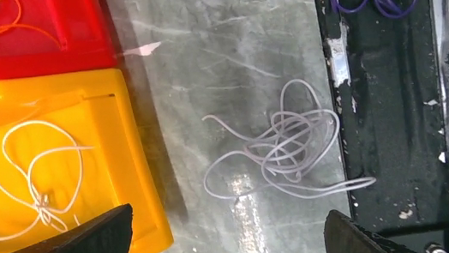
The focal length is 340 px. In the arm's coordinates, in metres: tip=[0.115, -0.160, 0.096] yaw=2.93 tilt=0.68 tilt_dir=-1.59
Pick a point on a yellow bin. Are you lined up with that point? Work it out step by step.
Yellow bin: pixel (56, 158)
Going straight down, the gripper lands at: (254, 175)
Error right in the picture ~ -0.152 m
Error up in the picture ~ 0.008 m
Picture right, in the arm's axes = (cos(yaw), sin(yaw)) = (cos(2.93), sin(2.93)) = (-0.978, 0.210)
Picture up, in the arm's axes = (-sin(yaw), cos(yaw)) = (-0.210, -0.978)
Move = error right * picture right + error up * picture up = -0.152 * (-0.978, 0.210) + 0.008 * (-0.210, -0.978) = (0.147, -0.040) m
Goal = tip + move = (0.115, -0.160) + (0.147, -0.040) = (0.262, -0.200) m
Distance to move = sqrt(0.147**2 + (-0.040)**2) = 0.152 m
Lined up (within 0.02 m)? 0.152 >= 0.02, so no
